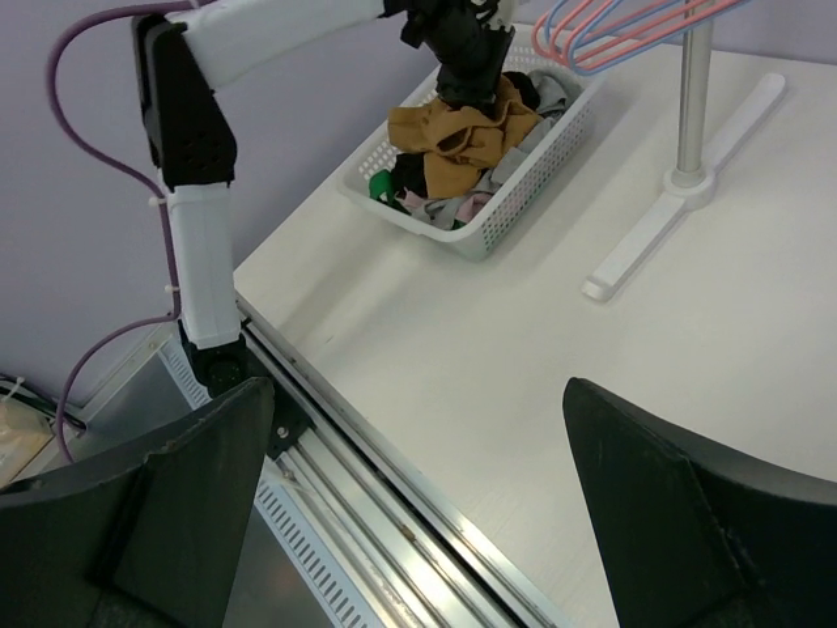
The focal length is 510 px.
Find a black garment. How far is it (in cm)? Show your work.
Position in the image: (521, 81)
Endpoints: (512, 70), (538, 108)
Apparent size = √((538 - 512)² + (108 - 70)²) = 46 px
Actual size ≈ 5.7 cm
Depth = focal length × actual size / apparent size = 510 × 5.7 / 46 = 63.2 cm
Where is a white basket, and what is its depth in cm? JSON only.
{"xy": [472, 241], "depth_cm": 60.7}
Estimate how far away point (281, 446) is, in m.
0.65
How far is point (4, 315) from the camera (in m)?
0.73
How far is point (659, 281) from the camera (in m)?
0.57
